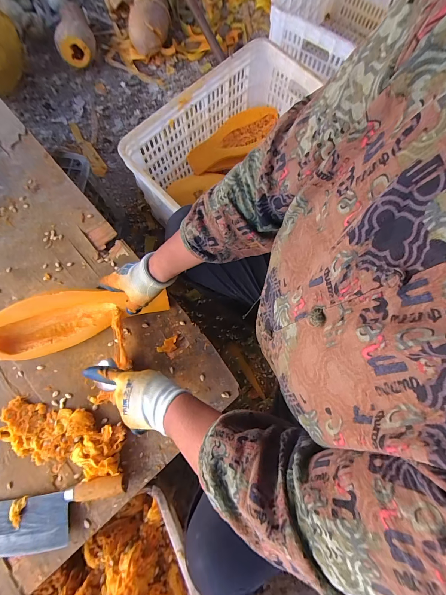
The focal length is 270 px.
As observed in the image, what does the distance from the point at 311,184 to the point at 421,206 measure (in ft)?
0.354

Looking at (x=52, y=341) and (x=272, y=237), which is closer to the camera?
(x=272, y=237)

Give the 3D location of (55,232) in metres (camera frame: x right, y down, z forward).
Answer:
(-0.361, -0.139, 0.577)

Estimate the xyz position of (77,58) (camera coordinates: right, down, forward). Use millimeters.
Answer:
(-527, -865, 971)

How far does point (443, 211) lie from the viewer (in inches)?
6.18

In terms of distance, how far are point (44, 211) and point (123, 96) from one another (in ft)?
2.474

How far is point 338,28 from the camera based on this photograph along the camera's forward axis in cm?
111.5

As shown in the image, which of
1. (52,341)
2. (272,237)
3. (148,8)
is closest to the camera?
(272,237)

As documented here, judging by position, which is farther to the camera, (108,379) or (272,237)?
(108,379)

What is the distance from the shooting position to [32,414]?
0.486 meters

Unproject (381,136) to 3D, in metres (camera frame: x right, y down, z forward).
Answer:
(0.114, -0.115, 0.193)

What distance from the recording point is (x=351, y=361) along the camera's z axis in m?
0.192

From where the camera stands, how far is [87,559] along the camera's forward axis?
0.486 m

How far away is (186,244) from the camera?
394mm

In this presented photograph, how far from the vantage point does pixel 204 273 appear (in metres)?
0.501

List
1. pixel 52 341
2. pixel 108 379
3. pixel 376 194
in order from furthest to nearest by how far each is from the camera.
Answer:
pixel 52 341 → pixel 108 379 → pixel 376 194

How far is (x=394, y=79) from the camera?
17.1cm

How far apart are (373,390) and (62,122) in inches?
49.21

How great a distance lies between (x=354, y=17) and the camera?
1.064 m

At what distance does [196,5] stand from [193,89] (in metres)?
0.844

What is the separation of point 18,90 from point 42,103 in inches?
3.40

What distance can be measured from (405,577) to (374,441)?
0.212 ft

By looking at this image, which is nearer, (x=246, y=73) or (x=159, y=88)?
(x=246, y=73)
